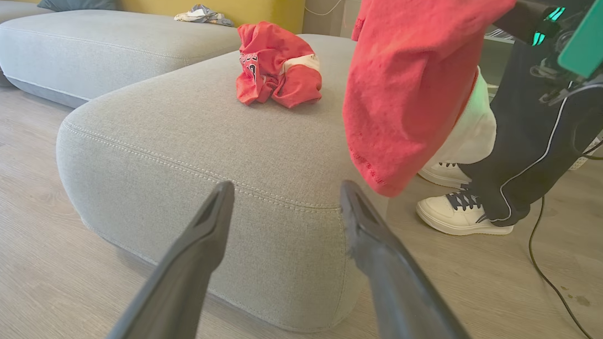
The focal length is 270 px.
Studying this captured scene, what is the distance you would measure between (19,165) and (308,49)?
3.331 feet

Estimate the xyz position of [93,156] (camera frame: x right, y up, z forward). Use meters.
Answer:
(-0.320, 0.020, 0.402)

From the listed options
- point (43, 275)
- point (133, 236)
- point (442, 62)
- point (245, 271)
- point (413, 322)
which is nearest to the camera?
point (413, 322)

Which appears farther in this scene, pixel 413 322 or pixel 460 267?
pixel 460 267

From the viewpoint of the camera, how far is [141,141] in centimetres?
38.2

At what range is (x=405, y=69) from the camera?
178 millimetres

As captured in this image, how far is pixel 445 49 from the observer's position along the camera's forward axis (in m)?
0.164

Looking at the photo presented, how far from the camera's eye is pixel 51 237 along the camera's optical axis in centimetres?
63.1

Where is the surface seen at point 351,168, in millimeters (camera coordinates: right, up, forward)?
(67, 2, 370)

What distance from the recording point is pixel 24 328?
46.9 cm

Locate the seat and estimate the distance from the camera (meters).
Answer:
(208,148), 0.364 meters

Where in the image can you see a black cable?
(553,287)

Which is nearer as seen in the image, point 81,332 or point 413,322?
point 413,322

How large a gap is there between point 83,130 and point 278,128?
0.309m

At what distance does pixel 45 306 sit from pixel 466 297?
88.4cm

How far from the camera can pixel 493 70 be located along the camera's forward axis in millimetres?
1368

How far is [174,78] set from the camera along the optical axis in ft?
1.763

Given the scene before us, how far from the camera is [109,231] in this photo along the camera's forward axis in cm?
48.4

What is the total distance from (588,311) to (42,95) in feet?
6.568
